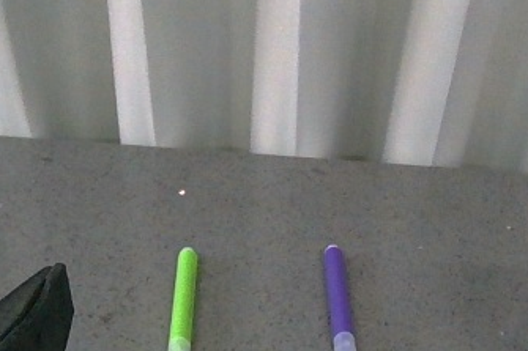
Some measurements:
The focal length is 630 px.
- how far should the hand go to the side and up or down to be in front of the purple-barrelled marker at (341, 317)
- right: 2.0 in, then down: 10.5 in
- What forward distance along the approach axis separates the fingertips from the purple-barrelled marker at (341, 317)?
- about 10.7 in
